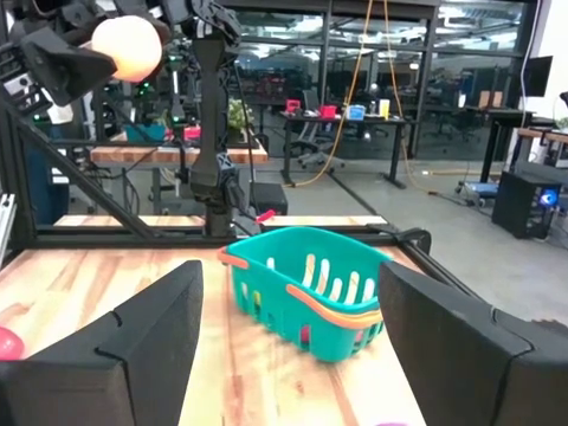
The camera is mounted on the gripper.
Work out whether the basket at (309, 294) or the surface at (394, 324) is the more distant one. The basket at (309, 294)
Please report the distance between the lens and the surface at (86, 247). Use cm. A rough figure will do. 71 cm
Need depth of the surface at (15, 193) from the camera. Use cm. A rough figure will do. 65 cm
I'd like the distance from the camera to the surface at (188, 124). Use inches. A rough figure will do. 74 in
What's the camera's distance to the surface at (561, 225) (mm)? 3649 mm
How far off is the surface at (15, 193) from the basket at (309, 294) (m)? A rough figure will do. 0.56 m
